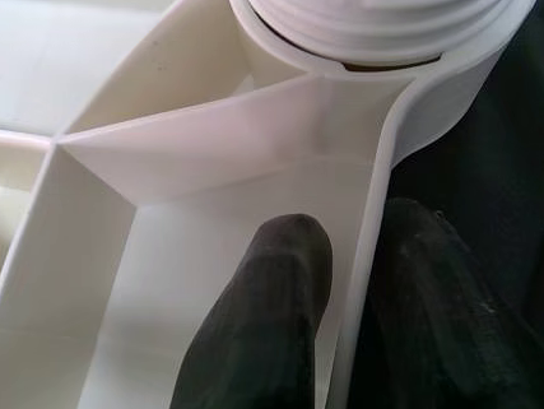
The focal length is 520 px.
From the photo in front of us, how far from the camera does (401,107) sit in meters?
0.085

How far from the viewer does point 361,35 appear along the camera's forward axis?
7.9 centimetres

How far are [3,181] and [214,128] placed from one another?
0.221ft

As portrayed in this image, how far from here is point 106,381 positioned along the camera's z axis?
0.124 meters

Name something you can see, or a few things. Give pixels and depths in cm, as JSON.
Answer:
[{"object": "corner socket", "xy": [460, 79], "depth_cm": 8.6}]

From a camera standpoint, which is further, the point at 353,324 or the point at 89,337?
the point at 89,337

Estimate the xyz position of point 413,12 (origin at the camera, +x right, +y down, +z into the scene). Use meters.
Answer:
(0.021, -0.028, 0.073)

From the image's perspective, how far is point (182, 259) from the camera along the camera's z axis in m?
0.127

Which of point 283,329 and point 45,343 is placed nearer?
point 283,329

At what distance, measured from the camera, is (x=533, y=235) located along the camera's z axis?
3.75 inches

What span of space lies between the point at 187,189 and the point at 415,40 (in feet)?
0.220

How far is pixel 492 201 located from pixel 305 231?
0.041 meters

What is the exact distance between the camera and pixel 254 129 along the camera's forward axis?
0.099 metres

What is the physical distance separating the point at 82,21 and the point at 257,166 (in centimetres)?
8.3

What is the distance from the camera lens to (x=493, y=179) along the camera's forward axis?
0.336 ft

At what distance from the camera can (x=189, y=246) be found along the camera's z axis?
0.127 metres

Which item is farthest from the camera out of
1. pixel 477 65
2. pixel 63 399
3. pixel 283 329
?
pixel 63 399

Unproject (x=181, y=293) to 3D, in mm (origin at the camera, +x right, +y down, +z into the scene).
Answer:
(-21, 21, 124)
